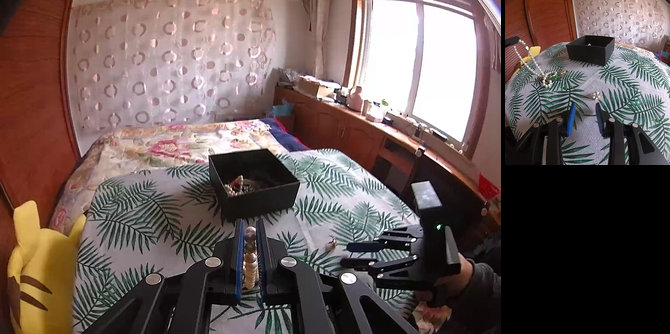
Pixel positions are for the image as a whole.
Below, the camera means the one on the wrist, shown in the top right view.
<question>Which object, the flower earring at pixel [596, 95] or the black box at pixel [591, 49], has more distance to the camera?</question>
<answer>black box</answer>
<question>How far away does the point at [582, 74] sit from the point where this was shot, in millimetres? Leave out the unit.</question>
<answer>200</answer>
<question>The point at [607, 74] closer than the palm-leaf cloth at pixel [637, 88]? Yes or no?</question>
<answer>no</answer>
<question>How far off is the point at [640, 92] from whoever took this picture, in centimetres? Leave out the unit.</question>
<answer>14.3</answer>
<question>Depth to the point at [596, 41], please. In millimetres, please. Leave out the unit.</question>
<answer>285</answer>
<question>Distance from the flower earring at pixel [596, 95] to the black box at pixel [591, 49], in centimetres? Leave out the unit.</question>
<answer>12.4</answer>
